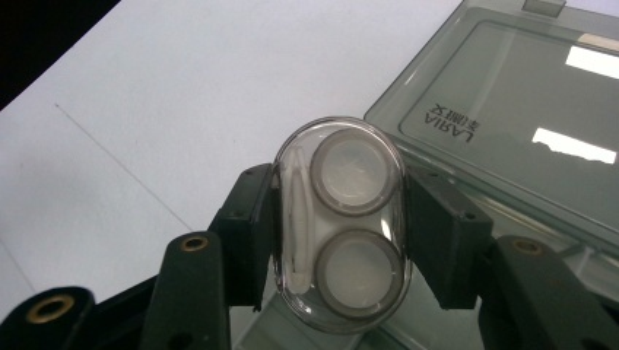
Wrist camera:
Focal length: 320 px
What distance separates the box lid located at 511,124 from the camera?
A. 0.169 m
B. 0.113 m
A.
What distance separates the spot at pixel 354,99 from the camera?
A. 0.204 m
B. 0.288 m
A.
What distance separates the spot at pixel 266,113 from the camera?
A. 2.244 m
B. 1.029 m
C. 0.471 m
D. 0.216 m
D.
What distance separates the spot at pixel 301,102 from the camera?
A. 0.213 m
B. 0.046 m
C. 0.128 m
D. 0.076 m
A.
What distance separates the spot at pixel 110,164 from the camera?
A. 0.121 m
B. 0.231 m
B.
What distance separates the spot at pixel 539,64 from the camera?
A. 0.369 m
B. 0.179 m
B.
